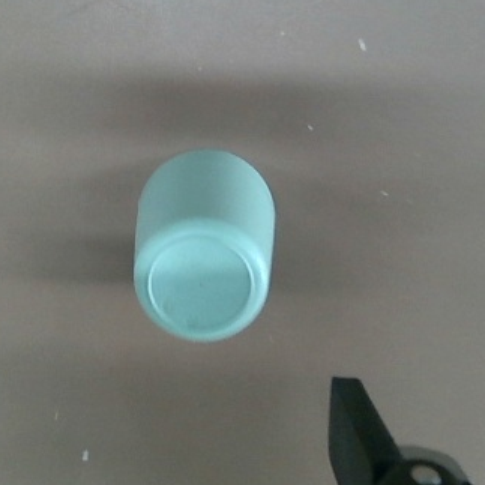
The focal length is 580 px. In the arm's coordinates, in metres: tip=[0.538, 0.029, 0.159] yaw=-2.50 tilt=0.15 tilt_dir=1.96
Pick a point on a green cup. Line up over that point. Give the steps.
Green cup: at (203, 244)
Spot straight below the gripper: (181, 280)
Offset right in the picture ≈ 0.009 m
Offset up in the picture ≈ 0.016 m
Picture right, in the arm's axes = (cos(yaw), sin(yaw)) = (cos(-2.50), sin(-2.50)) = (-0.801, -0.598)
Picture up, in the arm's axes = (-sin(yaw), cos(yaw)) = (0.598, -0.801)
Move = offset right × picture right + offset up × picture up = 0.009 × (-0.801, -0.598) + 0.016 × (0.598, -0.801) = (0.002, -0.018) m
New position = tip + move = (0.538, 0.029) + (0.002, -0.018) = (0.540, 0.011) m
Length of the move = √(0.002² + (-0.018)²) = 0.018 m
Lined up already (within 0.02 m)? 0.018 < 0.02, so yes
